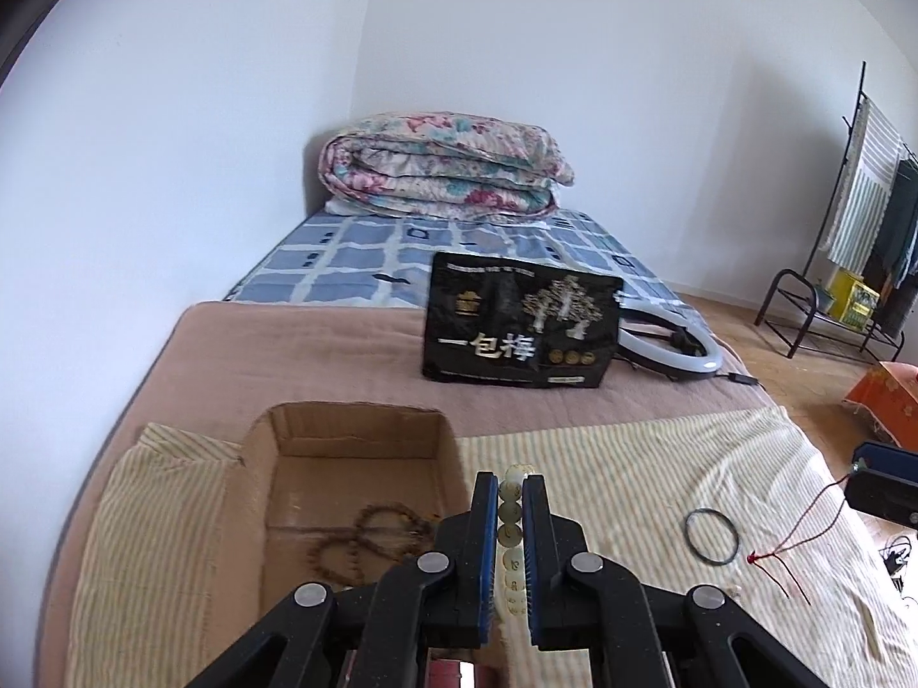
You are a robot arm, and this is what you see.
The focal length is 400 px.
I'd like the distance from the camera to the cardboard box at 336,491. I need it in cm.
roughly 31 centimetres
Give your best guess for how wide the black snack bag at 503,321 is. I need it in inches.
roughly 6 inches
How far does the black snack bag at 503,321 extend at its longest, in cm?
roughly 23 centimetres
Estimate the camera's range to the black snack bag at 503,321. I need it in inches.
roughly 18 inches
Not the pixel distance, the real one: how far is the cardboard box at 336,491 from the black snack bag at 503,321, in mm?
roughly 258 millimetres
